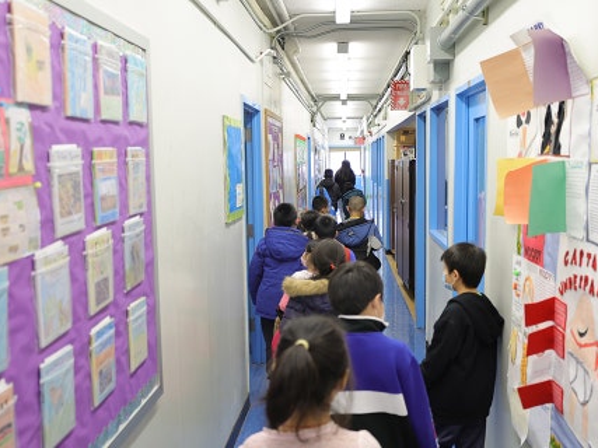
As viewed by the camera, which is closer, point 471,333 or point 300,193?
point 471,333

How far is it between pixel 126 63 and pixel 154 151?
414 mm

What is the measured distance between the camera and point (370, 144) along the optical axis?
15592mm

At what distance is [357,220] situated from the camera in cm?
487

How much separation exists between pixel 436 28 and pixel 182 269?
2.49 meters

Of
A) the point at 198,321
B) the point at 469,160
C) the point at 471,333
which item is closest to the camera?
the point at 471,333

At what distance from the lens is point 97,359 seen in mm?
1688

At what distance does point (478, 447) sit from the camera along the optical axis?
2.64 metres

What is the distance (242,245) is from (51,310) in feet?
9.22

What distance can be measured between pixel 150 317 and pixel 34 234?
85cm

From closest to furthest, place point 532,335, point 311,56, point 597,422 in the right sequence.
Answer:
point 597,422 < point 532,335 < point 311,56

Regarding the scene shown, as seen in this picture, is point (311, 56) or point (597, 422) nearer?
point (597, 422)

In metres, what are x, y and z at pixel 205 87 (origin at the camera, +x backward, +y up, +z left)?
(-3.10, 0.71, 0.48)

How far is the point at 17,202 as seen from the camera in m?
1.29

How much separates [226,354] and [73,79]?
2411 mm

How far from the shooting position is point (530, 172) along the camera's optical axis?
1870 millimetres

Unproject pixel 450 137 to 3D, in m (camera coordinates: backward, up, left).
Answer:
(-4.01, 0.59, -1.04)

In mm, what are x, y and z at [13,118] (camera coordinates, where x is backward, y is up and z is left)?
(-1261, 220, 592)

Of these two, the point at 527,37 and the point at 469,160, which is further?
the point at 469,160

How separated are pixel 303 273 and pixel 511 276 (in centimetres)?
104

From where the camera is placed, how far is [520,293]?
227cm

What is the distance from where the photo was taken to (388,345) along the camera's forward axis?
1.76m

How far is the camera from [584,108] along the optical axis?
1.66 m
